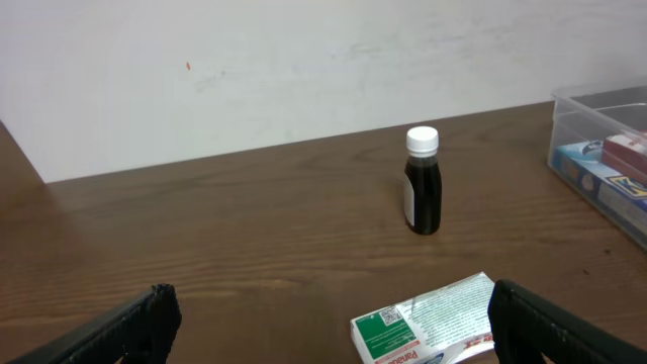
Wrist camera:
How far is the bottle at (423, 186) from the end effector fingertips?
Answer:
10 in
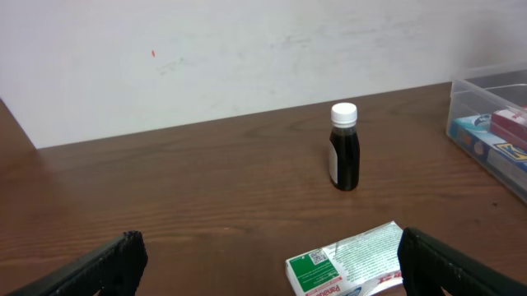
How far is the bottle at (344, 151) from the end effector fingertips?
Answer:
10 in
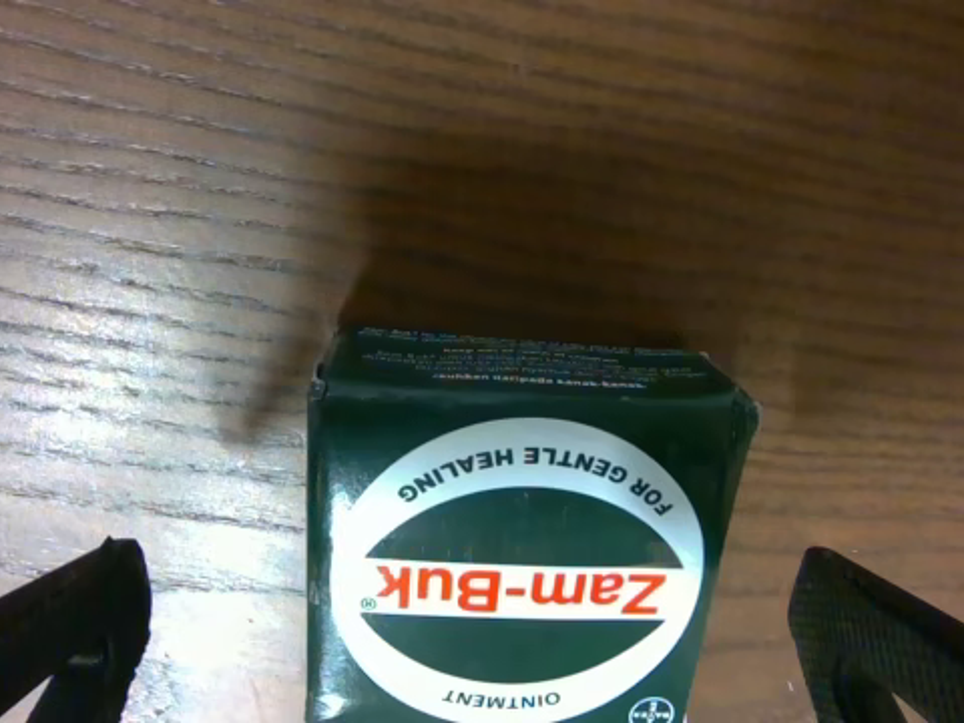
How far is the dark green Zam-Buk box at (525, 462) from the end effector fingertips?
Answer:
1 in
